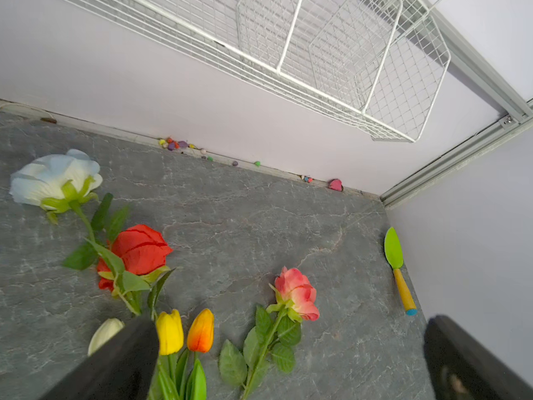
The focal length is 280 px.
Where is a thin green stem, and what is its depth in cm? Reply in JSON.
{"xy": [270, 337], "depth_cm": 41.5}
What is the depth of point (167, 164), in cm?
47.8
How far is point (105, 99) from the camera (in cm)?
43.0
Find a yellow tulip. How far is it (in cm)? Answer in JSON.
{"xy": [170, 323], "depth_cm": 33.3}
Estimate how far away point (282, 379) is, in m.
0.413
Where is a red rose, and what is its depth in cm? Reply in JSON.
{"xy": [142, 249], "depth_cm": 34.2}
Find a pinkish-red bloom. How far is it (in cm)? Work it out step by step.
Location: (292, 283)
Opposite edges: (280, 275), (318, 309)
Span in pixels = √((318 - 280)² + (309 - 275)²) = 51 px
Physical span ≈ 8.0 cm
Depth = focal length × physical span / span in pixels = 280 × 8.0 / 51 = 43.9 cm
